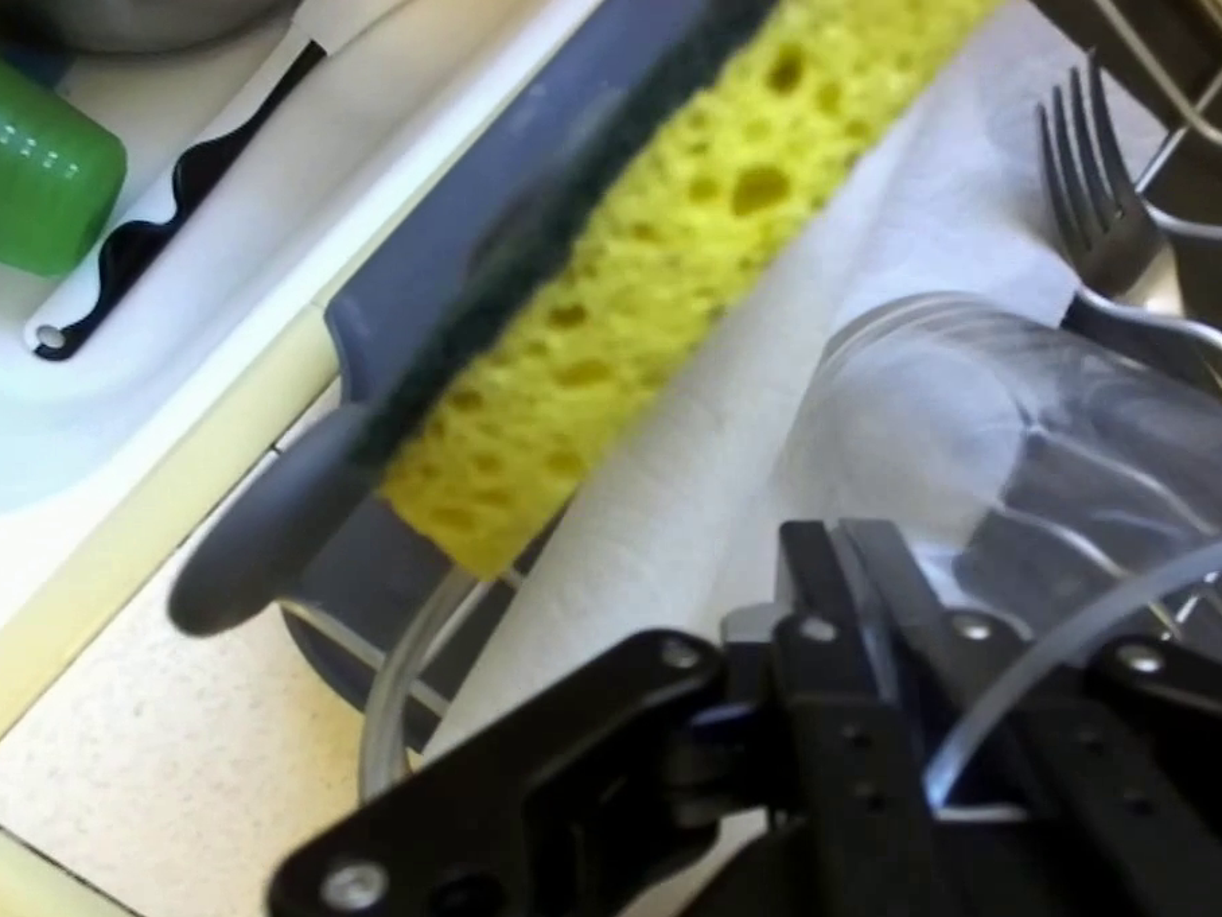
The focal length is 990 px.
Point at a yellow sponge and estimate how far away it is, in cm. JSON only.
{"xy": [736, 173], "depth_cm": 9.2}
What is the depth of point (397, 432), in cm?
10.2
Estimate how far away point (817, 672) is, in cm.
11.7
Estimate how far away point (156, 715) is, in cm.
24.7
